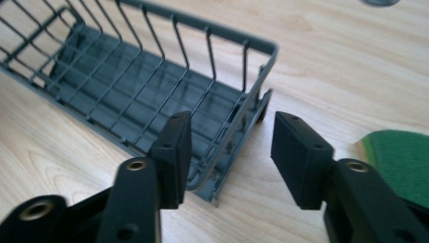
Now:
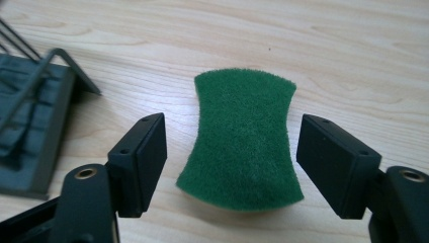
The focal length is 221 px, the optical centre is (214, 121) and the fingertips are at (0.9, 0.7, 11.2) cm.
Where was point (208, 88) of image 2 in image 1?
[390, 148]
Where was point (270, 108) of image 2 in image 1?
out of view
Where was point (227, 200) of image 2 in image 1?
out of view
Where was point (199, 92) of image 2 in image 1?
[378, 149]
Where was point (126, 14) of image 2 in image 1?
[285, 42]
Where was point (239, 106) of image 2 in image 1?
[424, 176]
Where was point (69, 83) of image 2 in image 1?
[258, 114]
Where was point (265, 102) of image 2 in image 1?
out of view
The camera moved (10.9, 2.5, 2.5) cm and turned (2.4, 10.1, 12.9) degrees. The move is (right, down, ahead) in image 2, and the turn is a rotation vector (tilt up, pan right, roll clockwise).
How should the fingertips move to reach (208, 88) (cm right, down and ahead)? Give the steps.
Match in image 1: (390, 148)
Lens distortion: small
Without the rotation = (390, 148) rotated by (-2.4, -10.1, -12.9) degrees = (336, 122)
Shift in x = 336 − 208 = 128 px
Pixels from centre = 336 − 214 = 122 px
Depth = (focal length × move right − pixels from centre × move ahead) ÷ shift = (221 × 10.9 − 122 × 2.5) ÷ 128 = (2408.9 − 305) ÷ 128 = 2103.9 ÷ 128 = 16.4 cm
Right of the camera = (x − centre x) × depth ÷ focal length = (208 − 214) × 16.4 ÷ 221 = -0.4 cm
Down from the camera = (y − centre y) × depth ÷ focal length = (88 − 121) × 16.4 ÷ 221 = -2.4 cm
From the fingertips = (right, down, depth) − fingertips = (-0.4, -2.4, 16.4) − (0.9, 0.7, 11.2) = (-1.3, -3.1, 5.2) cm
If I closed now, would that point be between the fingertips? no
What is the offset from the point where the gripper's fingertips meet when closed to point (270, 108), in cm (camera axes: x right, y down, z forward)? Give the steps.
Match in image 1: out of view, so can't triangulate
Depth by eye ≈ 15.2 cm
Right of the camera = (x − centre x) × depth ÷ focal length = (270 − 214) × 15.2 ÷ 221 = 3.9 cm
Down from the camera = (y − centre y) × depth ÷ focal length = (108 − 121) × 15.2 ÷ 221 = -0.9 cm
From the fingertips = (right, down, depth) − fingertips = (3.9, -0.9, 15.2) − (0.9, 0.7, 11.2) = (3.0, -1.6, 4.0) cm
If I closed now, would that point be between the fingertips? no
